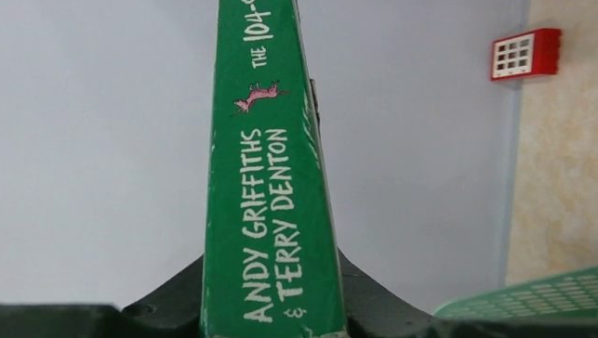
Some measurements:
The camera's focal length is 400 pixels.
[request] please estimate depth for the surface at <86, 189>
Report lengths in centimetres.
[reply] It's roughly 54.5 centimetres from the lens.
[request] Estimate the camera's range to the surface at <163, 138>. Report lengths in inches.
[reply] The depth is 22.2 inches.
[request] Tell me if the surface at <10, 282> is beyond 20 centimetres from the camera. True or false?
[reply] True.
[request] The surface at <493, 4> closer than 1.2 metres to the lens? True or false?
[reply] True.
